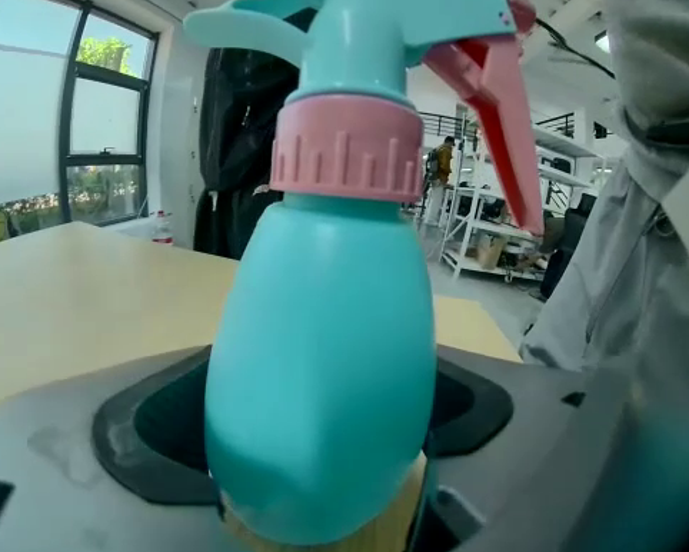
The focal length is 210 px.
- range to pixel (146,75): 3.6 ft
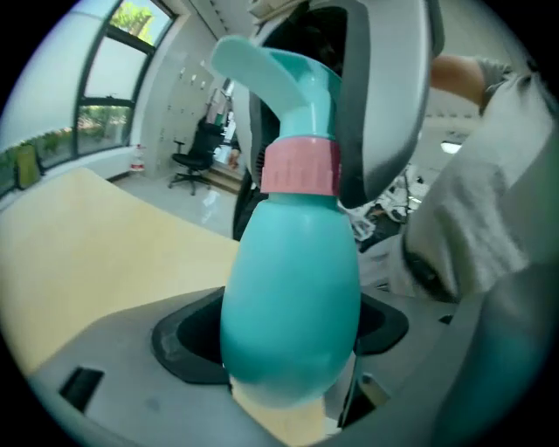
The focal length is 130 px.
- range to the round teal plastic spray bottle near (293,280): 0.2 ft
